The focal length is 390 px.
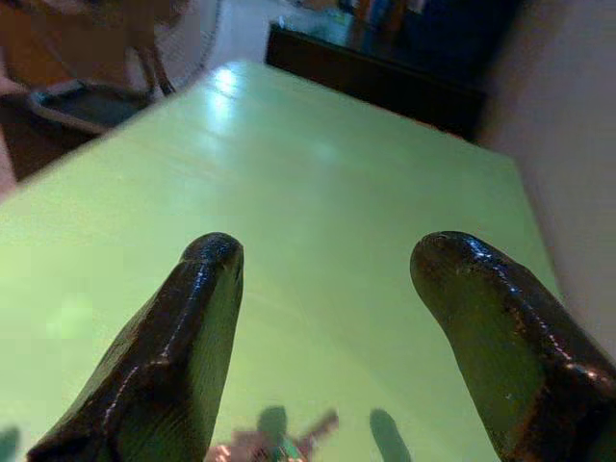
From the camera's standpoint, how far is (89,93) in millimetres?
897

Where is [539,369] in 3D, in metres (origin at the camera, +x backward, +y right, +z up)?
(-0.061, 0.036, -0.022)

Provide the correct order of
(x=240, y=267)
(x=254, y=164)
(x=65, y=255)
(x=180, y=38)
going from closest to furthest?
(x=240, y=267), (x=65, y=255), (x=254, y=164), (x=180, y=38)

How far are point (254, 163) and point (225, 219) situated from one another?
98 millimetres

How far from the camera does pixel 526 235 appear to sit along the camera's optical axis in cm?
42.6

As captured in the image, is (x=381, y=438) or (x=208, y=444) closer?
(x=208, y=444)

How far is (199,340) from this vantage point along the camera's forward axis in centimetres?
6.5

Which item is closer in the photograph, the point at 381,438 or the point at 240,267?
the point at 240,267

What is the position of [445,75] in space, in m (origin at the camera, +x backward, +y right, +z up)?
(-0.871, 0.303, 0.334)

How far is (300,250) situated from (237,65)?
395mm

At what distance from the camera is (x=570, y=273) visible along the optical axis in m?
0.38

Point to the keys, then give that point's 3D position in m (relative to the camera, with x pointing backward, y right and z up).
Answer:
(274,446), at (-0.196, -0.017, -0.110)

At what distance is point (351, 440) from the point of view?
20.8 cm

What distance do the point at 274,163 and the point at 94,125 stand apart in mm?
582

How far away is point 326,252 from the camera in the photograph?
31.9 centimetres

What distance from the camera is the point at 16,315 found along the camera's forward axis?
216mm

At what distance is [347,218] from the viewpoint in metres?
0.36

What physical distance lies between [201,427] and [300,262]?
234mm
